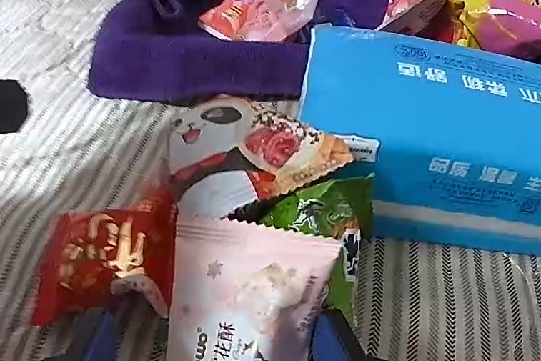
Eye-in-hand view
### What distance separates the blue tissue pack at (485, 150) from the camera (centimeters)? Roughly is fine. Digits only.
14

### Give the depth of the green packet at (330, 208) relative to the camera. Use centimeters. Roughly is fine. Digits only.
13

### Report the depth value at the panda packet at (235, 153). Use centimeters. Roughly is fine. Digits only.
14

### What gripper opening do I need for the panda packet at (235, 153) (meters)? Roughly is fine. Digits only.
0.05

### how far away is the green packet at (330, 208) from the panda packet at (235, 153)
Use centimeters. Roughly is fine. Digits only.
4

